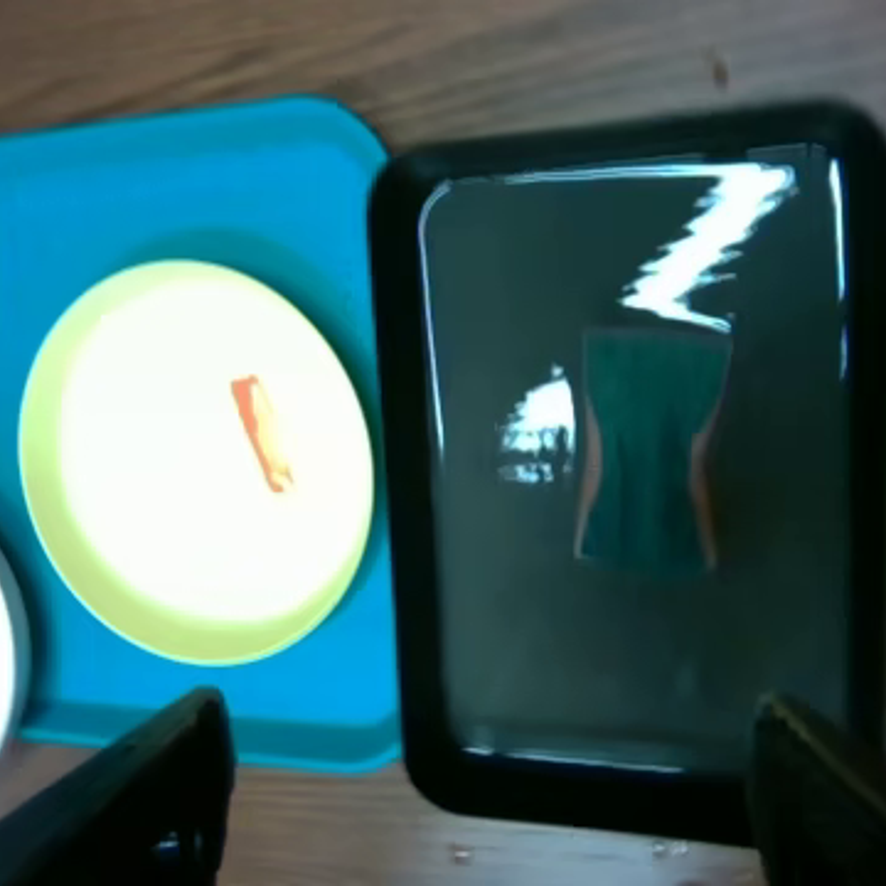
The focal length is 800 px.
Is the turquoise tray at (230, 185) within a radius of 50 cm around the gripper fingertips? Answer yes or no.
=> yes
